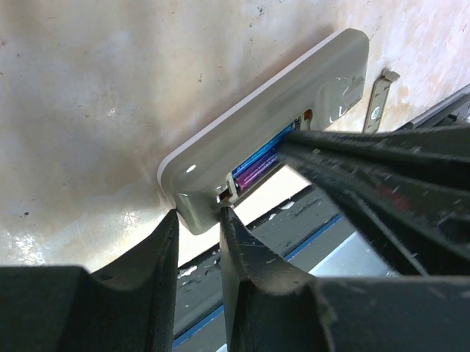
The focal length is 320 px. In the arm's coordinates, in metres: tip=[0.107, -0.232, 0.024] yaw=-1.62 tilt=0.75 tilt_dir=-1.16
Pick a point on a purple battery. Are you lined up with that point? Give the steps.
Purple battery: at (254, 172)
Where the gripper would land, going straight down: (201, 214)
Offset right in the picture: about 0.027 m
Offset up in the picture: about 0.014 m
Picture right, in the arm's axes = (cos(yaw), sin(yaw)) = (cos(-1.62), sin(-1.62)) = (-0.049, -0.999)
Picture up, in the arm's axes = (-sin(yaw), cos(yaw)) = (0.999, -0.049)
Move = offset right * picture right + offset up * picture up = 0.027 * (-0.049, -0.999) + 0.014 * (0.999, -0.049) = (0.013, -0.028) m
Goal = tip + move = (0.107, -0.232) + (0.013, -0.028) = (0.120, -0.260) m
Length of the move = sqrt(0.013^2 + (-0.028)^2) = 0.031 m
Lined up (within 0.02 m)? 0.031 >= 0.02, so no
